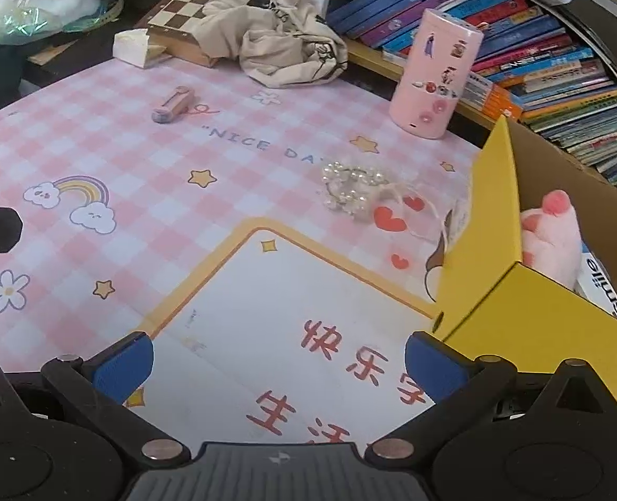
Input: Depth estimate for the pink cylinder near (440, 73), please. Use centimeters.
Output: 43.5 cm.
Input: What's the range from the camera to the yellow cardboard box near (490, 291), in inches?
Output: 7.9 in.
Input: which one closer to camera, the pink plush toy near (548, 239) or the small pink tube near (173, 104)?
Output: The pink plush toy.
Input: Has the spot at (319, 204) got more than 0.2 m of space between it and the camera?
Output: Yep.
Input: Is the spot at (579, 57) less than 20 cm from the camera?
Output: Nope.
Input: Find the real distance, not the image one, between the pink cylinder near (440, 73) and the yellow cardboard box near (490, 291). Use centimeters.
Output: 34.1 cm.
